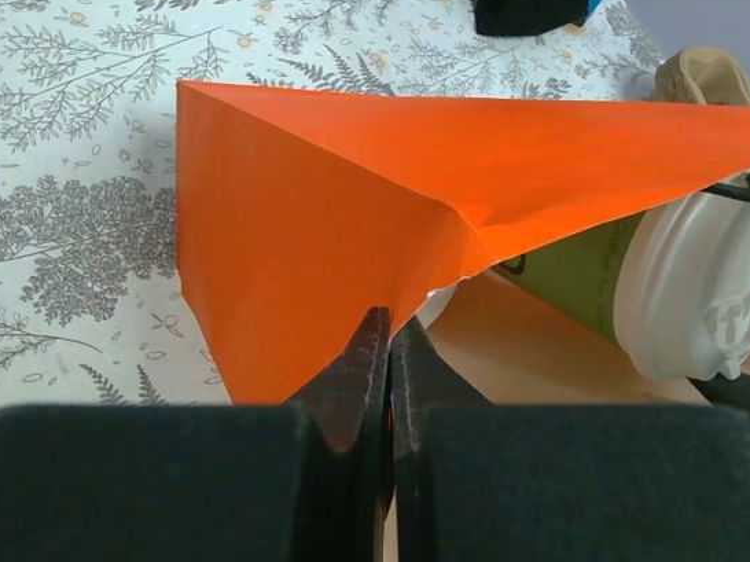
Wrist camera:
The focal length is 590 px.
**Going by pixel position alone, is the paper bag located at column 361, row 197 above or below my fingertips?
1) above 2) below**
1) above

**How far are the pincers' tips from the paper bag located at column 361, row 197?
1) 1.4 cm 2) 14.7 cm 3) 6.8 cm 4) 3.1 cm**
4) 3.1 cm

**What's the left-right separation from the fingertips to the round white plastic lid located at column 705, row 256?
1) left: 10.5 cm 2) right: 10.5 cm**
2) right: 10.5 cm

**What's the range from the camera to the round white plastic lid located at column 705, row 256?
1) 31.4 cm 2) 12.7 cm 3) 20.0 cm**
3) 20.0 cm

